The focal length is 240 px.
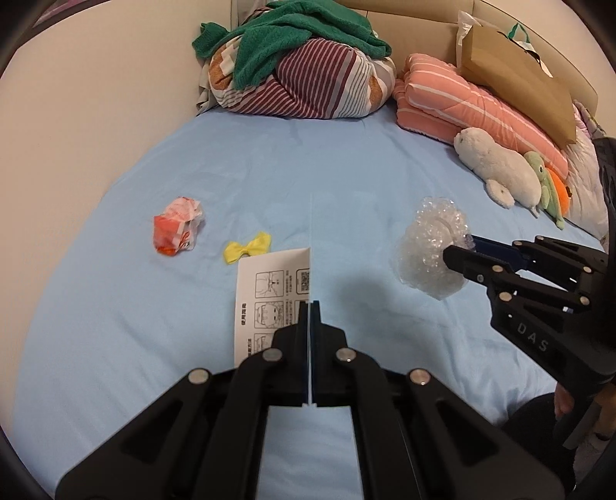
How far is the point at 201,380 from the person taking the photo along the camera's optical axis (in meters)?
0.06

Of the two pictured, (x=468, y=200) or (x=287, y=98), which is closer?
(x=468, y=200)

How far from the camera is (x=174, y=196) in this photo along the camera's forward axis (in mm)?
382

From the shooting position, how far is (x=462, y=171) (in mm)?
461

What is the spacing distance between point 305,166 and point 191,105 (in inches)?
19.79

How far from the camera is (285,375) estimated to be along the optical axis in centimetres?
7.2

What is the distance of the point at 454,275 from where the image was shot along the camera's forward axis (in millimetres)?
150

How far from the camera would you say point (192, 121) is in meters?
0.58

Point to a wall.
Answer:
[95,114]

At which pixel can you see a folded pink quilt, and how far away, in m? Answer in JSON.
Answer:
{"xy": [477, 99], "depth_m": 0.394}

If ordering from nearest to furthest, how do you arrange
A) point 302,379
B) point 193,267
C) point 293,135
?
1. point 302,379
2. point 193,267
3. point 293,135

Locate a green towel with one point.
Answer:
(277, 40)

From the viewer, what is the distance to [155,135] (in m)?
0.50

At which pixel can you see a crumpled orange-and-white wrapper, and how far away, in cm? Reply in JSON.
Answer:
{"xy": [176, 226], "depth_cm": 28.2}

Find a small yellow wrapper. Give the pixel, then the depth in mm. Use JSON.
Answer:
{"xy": [248, 245], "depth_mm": 316}

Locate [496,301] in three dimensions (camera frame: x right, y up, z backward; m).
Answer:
(0.091, -0.025, -0.087)

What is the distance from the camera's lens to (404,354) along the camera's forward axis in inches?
9.47

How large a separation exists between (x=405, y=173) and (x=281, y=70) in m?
0.40

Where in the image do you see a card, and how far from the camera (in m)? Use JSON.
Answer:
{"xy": [269, 296], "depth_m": 0.154}

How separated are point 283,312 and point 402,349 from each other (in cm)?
17.6

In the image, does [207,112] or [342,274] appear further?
[207,112]

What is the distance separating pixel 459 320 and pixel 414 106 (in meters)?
0.54

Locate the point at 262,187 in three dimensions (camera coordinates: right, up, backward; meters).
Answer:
(-0.082, 0.109, -0.392)
